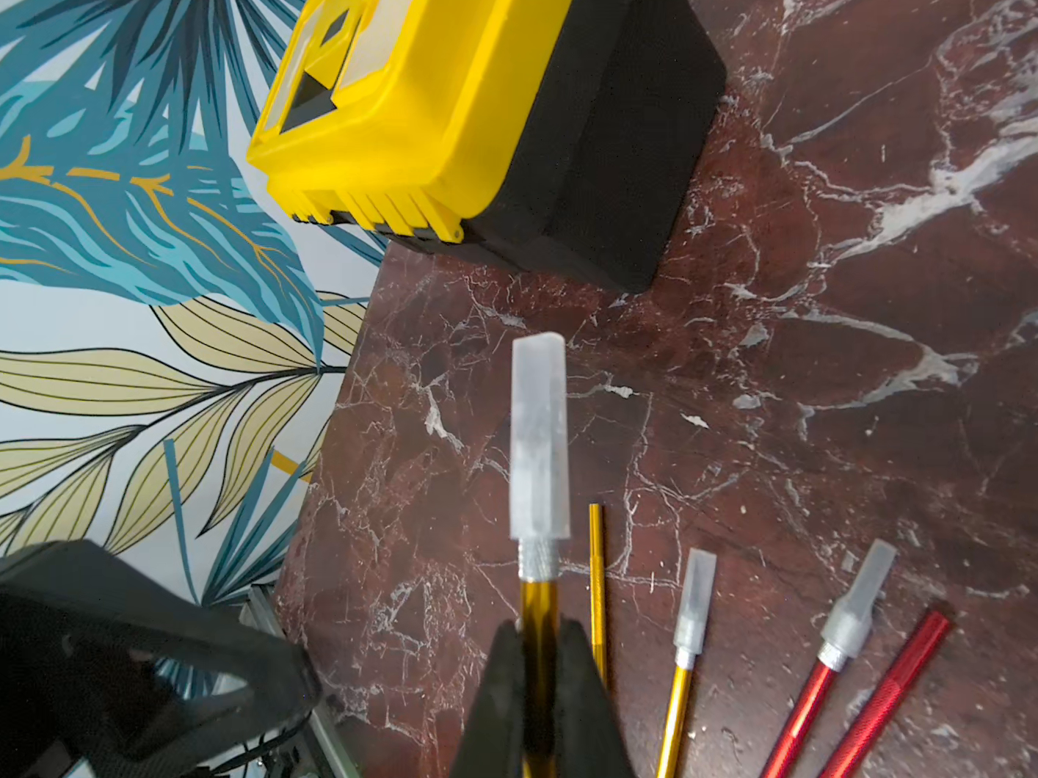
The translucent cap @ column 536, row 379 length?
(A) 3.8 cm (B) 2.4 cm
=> A
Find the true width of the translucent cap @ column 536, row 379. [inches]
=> 0.4 in
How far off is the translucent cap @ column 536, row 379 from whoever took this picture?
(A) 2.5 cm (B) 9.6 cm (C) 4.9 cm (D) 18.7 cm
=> B
